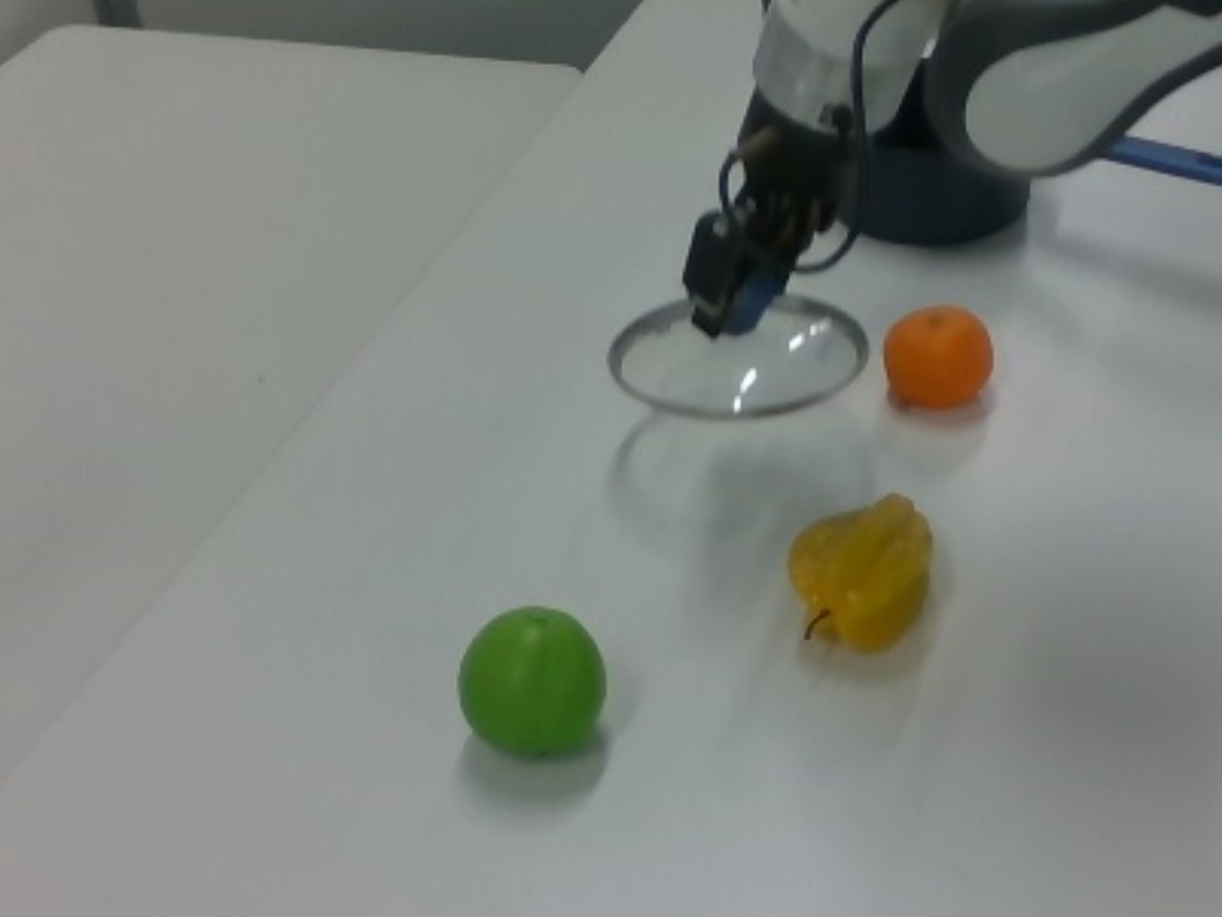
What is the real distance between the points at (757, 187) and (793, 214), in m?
0.035
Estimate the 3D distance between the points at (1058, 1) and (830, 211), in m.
0.302
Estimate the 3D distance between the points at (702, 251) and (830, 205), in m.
0.119
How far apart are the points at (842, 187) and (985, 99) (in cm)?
18.7
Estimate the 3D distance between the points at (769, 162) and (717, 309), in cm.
11.4
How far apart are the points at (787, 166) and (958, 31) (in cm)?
17.4
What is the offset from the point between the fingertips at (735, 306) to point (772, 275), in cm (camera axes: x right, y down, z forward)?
2.5, -2.1, 1.0
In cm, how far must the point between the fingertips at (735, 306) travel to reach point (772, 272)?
3.4
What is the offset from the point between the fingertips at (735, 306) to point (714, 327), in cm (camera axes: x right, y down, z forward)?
-1.6, 1.6, -3.0
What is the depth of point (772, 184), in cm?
107.3
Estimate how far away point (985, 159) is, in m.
0.931
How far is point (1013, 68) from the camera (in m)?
0.886
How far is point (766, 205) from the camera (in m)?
1.085
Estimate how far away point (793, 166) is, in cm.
105.9
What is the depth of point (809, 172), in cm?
106.1
